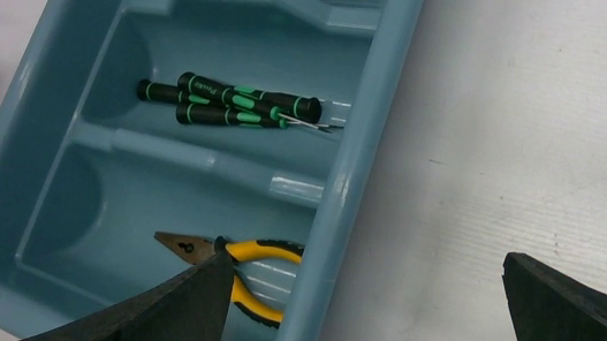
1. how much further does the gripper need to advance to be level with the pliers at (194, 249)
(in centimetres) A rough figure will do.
12 cm.
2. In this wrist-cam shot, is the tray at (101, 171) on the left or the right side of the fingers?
Left.
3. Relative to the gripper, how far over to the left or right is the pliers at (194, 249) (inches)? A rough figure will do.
5 in left.
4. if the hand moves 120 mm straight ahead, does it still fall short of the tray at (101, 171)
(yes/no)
Yes.
